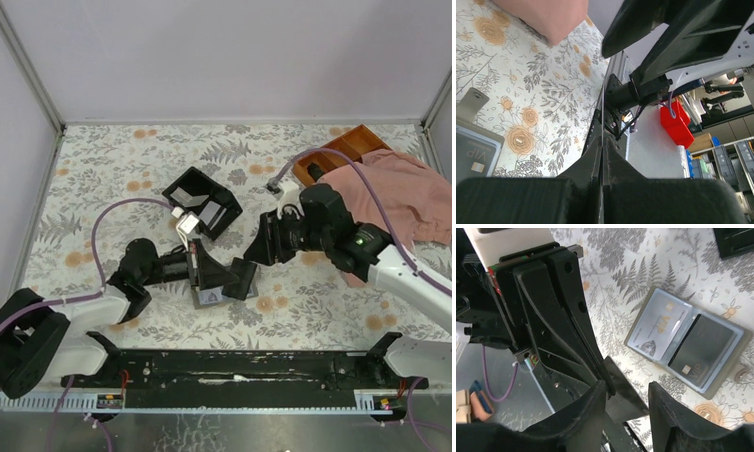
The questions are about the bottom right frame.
Operator: How much do the fingers need to go left or right to get in line with the pale card at (660,326)?
Robot: 4.8 centimetres to the right
Operator: Before grasping the holder at (731,347), does the gripper need to go left? Answer yes or no.
Robot: no
Operator: How far left or right should I steer the arm to line up with the dark card at (698,350)?
Robot: 9.5 centimetres to the right
Operator: How far forward of the tool tip is the pale card at (660,326), along the tool axis?
Robot: 16.7 centimetres
Operator: Distance the end effector must still advance to draw level with the holder at (731,347)?
Robot: 11.2 centimetres
